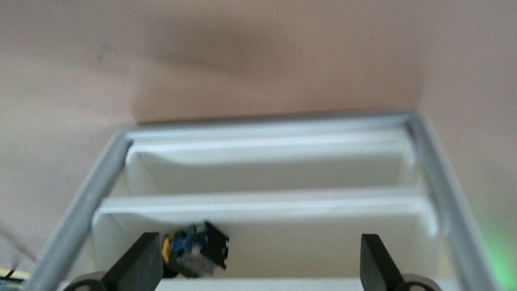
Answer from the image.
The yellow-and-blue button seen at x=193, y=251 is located 12.2 centimeters from the end effector's fingertips.
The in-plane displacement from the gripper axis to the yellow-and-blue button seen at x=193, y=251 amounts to 5.9 centimeters to the left and 4.6 centimeters down.
